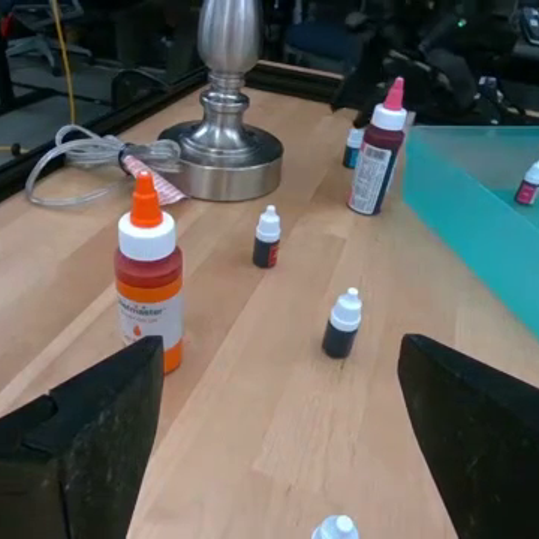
[request] In the wrist camera image, does the tiny bottle at <270, 222> need to be moved right or left to be at the pink-topped bottle at <382, 141>?
[reply] right
[request] Answer right or left: where is the tiny bottle at <270, 222> relative to the orange-topped bottle at <145, 253> in the photo?
[reply] right
[request] For the gripper to avoid the pink-topped bottle at <382, 141>, is the correct image-space direction down or up?
[reply] down
